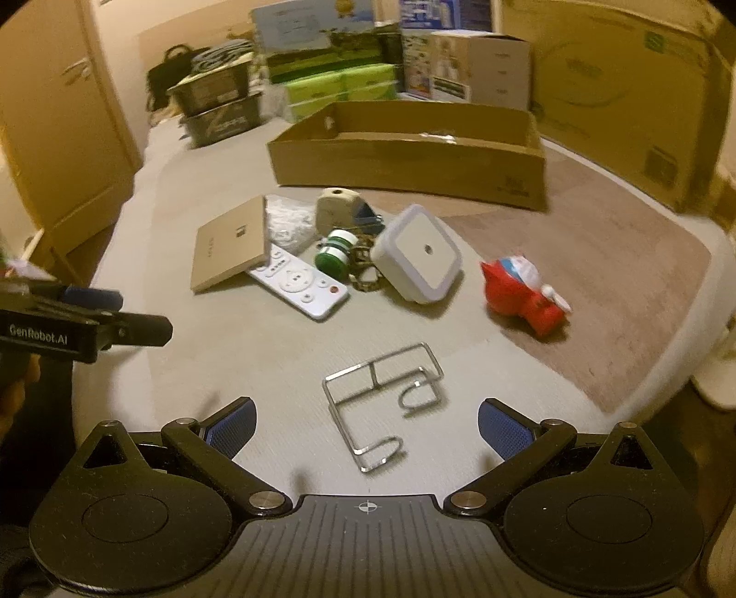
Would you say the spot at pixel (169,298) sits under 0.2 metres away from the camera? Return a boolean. false
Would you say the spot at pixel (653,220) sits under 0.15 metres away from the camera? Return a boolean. false
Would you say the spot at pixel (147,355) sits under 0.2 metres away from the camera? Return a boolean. false
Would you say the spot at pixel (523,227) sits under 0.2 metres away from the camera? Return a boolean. false
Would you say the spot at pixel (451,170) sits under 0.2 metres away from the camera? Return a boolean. false
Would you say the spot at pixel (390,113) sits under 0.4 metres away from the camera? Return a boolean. false
